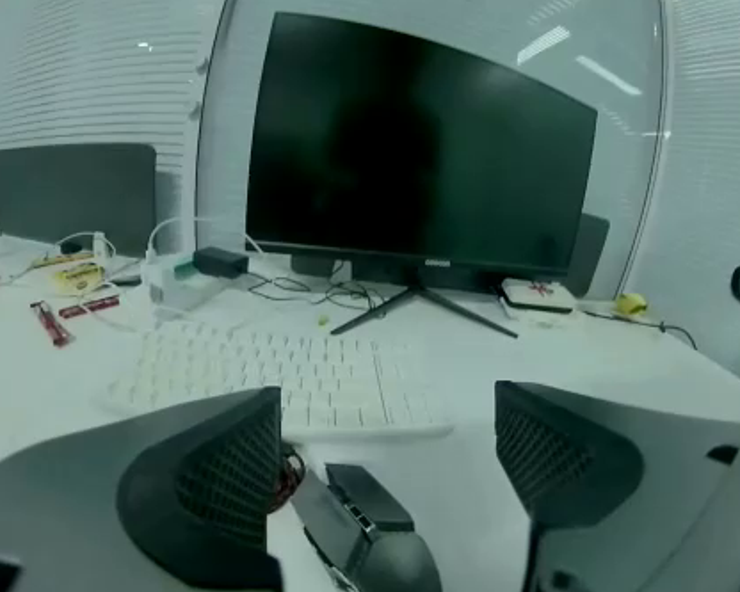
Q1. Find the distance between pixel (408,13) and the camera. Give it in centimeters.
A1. 37.0

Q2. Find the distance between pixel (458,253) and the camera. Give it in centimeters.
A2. 43.2

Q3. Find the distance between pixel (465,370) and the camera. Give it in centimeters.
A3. 36.5

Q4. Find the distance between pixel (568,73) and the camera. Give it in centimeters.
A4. 42.6

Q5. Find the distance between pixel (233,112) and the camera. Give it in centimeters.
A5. 43.7

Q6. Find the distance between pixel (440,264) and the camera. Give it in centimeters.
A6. 43.5

